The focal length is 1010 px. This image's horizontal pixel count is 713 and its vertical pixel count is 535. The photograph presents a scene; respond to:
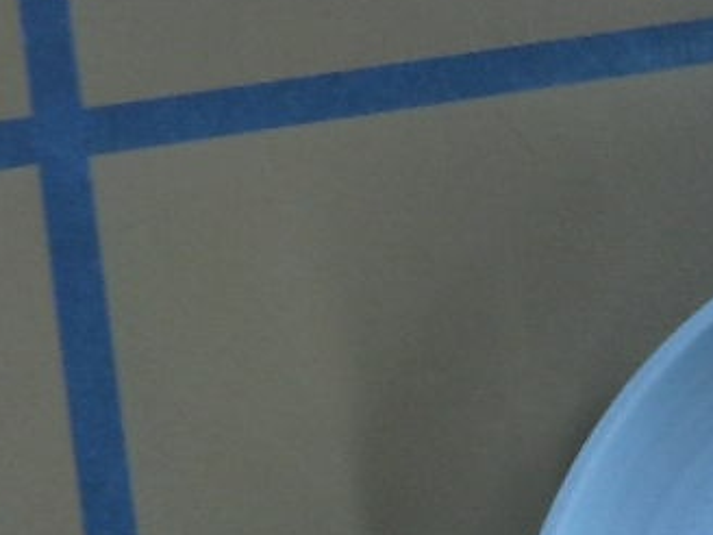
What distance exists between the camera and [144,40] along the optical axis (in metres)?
0.206

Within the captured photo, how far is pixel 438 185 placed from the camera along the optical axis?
7.98 inches

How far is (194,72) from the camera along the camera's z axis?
20.5 cm

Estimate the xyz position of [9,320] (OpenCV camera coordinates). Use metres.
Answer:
(-0.067, 0.010, 0.199)

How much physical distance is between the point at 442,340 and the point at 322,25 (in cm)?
6.8

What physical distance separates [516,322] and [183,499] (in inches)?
2.87

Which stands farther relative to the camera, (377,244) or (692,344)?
(377,244)

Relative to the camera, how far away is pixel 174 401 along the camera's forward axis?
0.197 metres

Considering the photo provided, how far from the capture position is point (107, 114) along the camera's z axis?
20.4 cm

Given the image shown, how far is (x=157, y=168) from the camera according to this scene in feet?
0.664

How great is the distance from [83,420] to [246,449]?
0.032 m

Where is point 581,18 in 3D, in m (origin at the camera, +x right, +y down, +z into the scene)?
(0.046, -0.051, 0.207)

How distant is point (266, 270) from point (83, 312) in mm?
36

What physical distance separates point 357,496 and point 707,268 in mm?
84

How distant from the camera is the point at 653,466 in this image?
18.3 centimetres

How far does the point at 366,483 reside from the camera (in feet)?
0.641

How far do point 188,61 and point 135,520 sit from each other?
0.090 m

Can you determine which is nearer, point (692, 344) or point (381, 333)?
point (692, 344)

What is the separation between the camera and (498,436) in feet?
0.645

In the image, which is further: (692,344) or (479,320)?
(479,320)

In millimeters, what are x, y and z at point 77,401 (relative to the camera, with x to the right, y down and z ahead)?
(-53, 26, 197)
